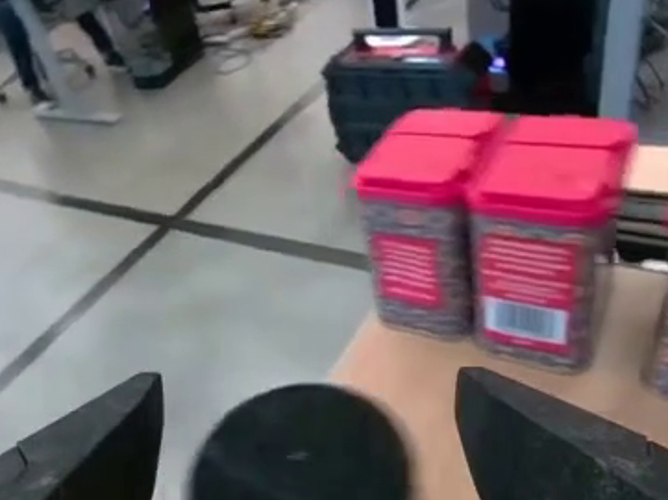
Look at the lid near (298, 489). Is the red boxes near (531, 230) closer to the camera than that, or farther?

farther

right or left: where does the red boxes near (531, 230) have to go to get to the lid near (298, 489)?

left

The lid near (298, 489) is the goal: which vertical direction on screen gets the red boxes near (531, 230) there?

down

